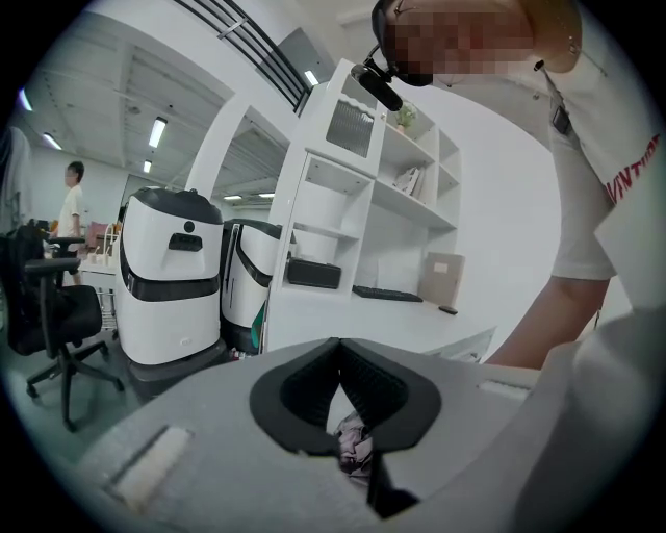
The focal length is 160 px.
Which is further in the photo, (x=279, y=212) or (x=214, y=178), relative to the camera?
(x=279, y=212)

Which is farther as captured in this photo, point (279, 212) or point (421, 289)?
point (279, 212)

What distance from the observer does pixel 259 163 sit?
291.3 cm

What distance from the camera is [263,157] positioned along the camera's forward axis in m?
2.658

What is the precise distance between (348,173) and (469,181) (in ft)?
2.929

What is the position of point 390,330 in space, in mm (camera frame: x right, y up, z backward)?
(146, -173, -377)

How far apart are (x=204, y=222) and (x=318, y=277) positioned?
0.646 m

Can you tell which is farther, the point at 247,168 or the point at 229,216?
the point at 229,216

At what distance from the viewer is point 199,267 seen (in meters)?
0.654

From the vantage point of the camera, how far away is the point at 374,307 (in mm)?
568

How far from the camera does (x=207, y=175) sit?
1129 millimetres

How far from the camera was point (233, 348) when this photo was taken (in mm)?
1080

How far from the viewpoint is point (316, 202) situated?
1.483m

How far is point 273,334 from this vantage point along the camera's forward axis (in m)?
0.255

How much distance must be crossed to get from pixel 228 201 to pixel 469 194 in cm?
682.3

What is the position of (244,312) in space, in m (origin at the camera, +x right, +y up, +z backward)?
(-0.695, -0.377, -1.082)

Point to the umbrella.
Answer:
(356, 442)

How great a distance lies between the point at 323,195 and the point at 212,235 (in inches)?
41.64
